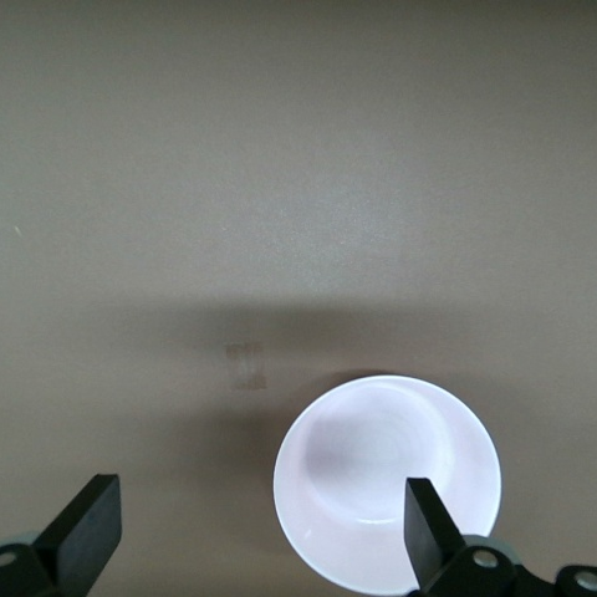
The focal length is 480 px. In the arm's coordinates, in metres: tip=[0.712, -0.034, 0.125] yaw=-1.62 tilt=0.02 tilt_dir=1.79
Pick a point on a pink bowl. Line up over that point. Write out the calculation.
Pink bowl: pixel (372, 467)
Where the gripper would land: (281, 386)
Offset right in the image ≈ 0.055 m
Offset up in the image ≈ -0.051 m
Image right, in the arm's axes = (cos(yaw), sin(yaw)) = (cos(-1.62), sin(-1.62)) = (-0.049, -0.999)
Image up, in the arm's axes = (-sin(yaw), cos(yaw)) = (0.999, -0.049)
Move = offset right × image right + offset up × image up = 0.055 × (-0.049, -0.999) + (-0.051) × (0.999, -0.049) = (-0.054, -0.052) m
New position = tip + move = (0.712, -0.034) + (-0.054, -0.052) = (0.658, -0.086) m
Length of the move = √((-0.054)² + (-0.052)²) = 0.075 m
Lined up already (within 0.02 m)? 0.075 ≥ 0.02, so no
